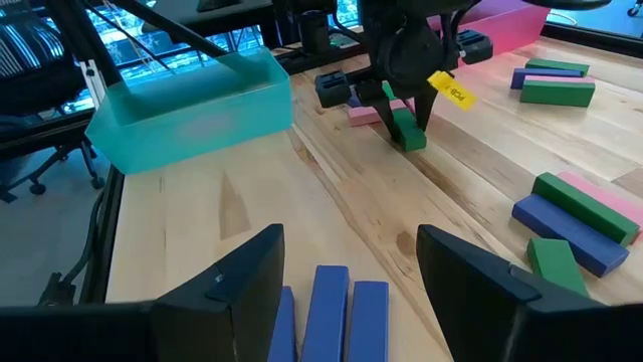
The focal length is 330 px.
Pulling a blind down over this picture from the top, which disappears first: the green block near (555,190) or the purple block near (599,252)? the green block
From the camera's view, if the gripper moved a little leftward, would the space between it and the green block near (555,190) get smaller or larger? larger
Using top-left origin pixel coordinates, which of the purple block near (599,252) or the green block near (555,190) has the maximum vertical coordinate? the purple block
